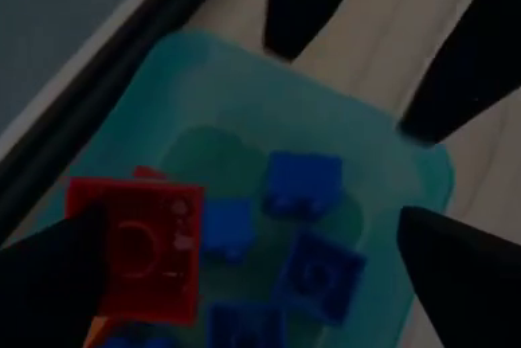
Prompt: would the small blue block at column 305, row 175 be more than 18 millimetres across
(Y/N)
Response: Y

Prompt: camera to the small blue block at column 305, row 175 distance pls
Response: about 189 millimetres

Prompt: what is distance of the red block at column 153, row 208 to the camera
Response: about 99 millimetres

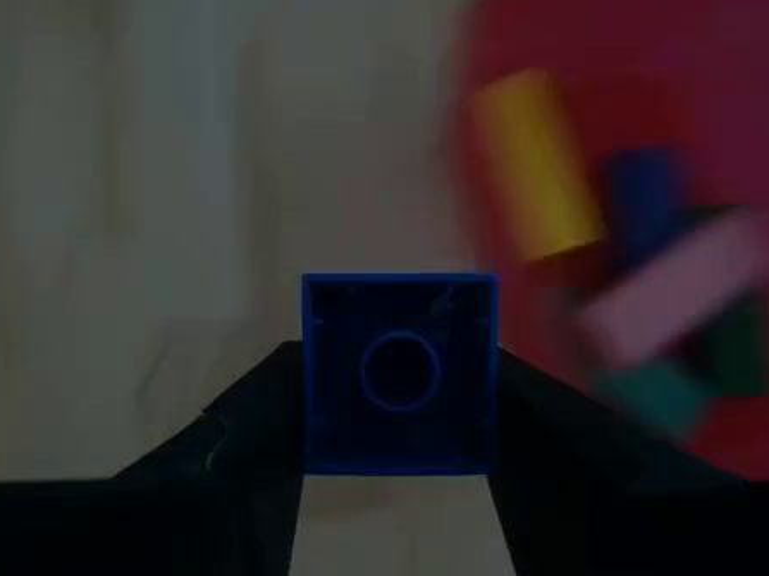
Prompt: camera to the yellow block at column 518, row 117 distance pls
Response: about 223 millimetres

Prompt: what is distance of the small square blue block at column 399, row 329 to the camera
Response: about 90 millimetres

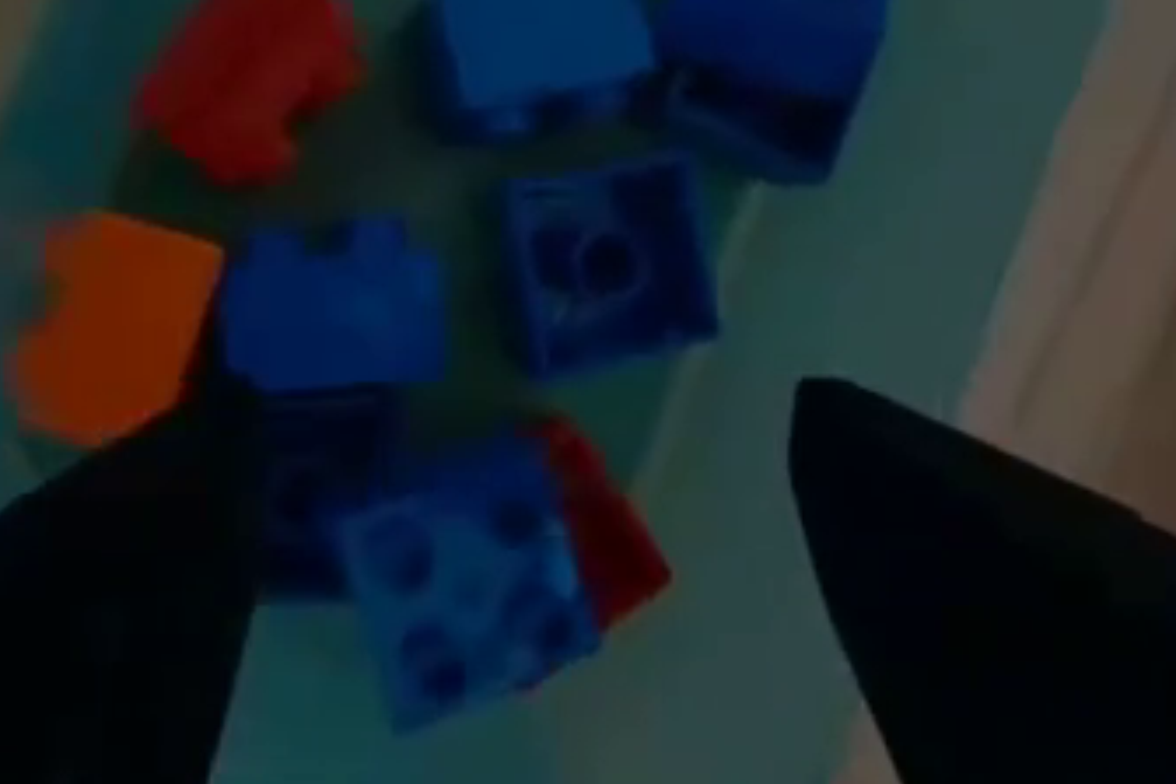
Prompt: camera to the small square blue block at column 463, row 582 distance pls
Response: about 156 millimetres

